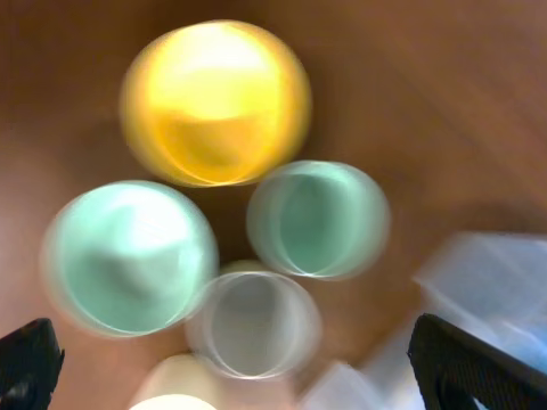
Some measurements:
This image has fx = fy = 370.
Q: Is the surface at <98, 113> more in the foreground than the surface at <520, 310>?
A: Yes
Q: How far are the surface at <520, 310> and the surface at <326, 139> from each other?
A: Approx. 25 centimetres
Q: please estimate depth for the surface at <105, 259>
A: Approx. 32 centimetres
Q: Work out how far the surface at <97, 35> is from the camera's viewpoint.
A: Approx. 31 centimetres
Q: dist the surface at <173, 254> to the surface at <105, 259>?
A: Approx. 6 centimetres
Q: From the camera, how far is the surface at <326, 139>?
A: Approx. 34 centimetres
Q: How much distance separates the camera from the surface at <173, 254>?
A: Approx. 33 centimetres
